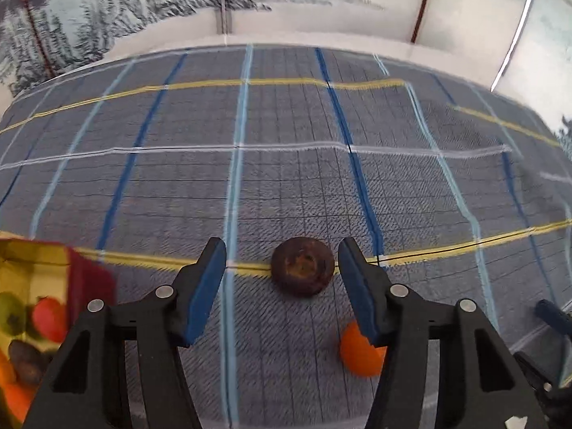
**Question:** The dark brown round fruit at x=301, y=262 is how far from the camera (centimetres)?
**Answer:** 13.5 centimetres

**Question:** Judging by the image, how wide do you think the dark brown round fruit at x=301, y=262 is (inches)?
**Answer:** 1.5 inches

